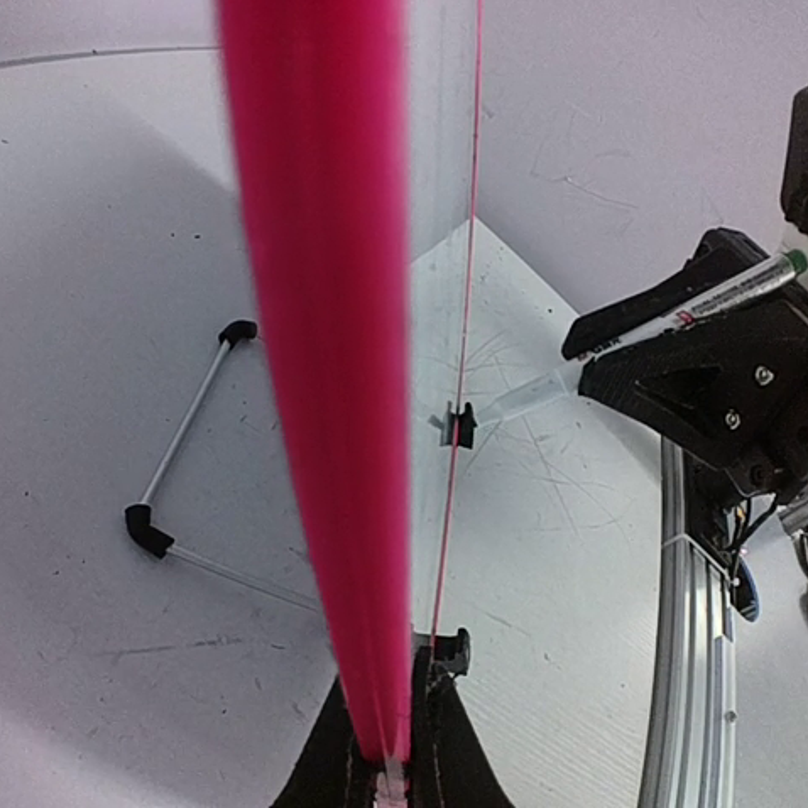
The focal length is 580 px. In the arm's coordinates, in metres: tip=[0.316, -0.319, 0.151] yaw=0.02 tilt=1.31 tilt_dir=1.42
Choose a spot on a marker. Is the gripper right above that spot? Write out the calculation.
Marker: at (776, 271)
Where the gripper would land: (182, 762)
Error right in the picture ≈ 0.094 m
Error up in the picture ≈ 0.113 m
Picture right, in the arm's axes = (cos(yaw), sin(yaw)) = (cos(0.02), sin(0.02)) = (1.000, 0.020)
Picture up, in the arm's axes = (-sin(yaw), cos(yaw)) = (-0.020, 1.000)
Move = error right · picture right + error up · picture up = 0.094 · (1.000, 0.020) + 0.113 · (-0.020, 1.000) = (0.092, 0.115) m
Target = tip + move = (0.316, -0.319) + (0.092, 0.115) = (0.408, -0.204) m
Length of the move = √(0.092² + 0.115²) = 0.147 m
Lined up (within 0.02 m)? 0.147 ≥ 0.02, so no
